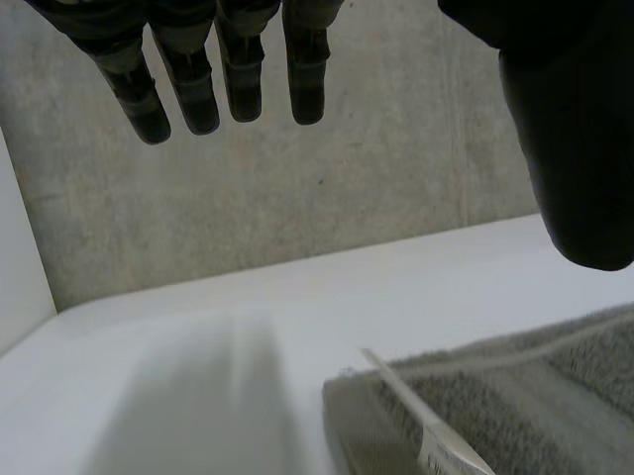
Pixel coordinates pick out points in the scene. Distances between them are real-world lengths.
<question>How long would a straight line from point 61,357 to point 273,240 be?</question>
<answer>274 mm</answer>
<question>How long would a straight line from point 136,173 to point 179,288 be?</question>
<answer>153 mm</answer>
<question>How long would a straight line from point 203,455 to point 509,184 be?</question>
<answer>554 mm</answer>
